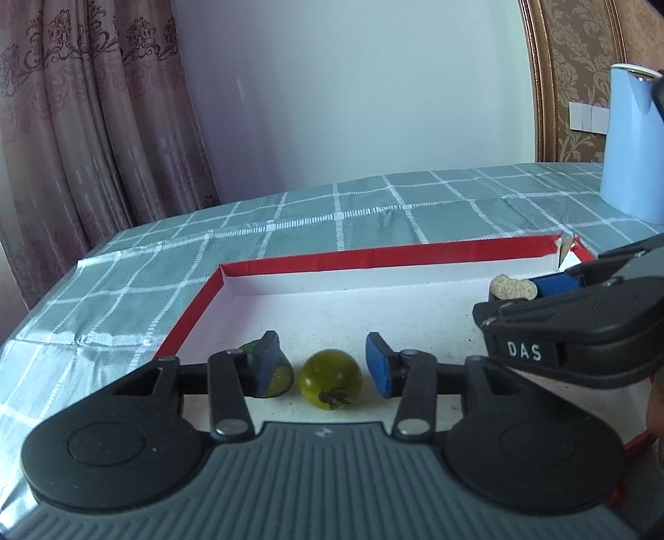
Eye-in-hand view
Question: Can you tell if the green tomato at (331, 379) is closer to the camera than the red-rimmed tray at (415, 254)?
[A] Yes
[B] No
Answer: [A]

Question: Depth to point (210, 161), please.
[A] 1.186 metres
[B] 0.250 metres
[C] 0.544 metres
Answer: [A]

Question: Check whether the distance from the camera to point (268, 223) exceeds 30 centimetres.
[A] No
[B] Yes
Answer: [B]

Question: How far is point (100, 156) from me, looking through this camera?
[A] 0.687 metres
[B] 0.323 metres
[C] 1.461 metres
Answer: [A]

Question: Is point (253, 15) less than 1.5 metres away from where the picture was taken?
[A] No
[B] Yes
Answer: [B]

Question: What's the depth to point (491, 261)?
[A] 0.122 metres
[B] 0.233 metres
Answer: [B]

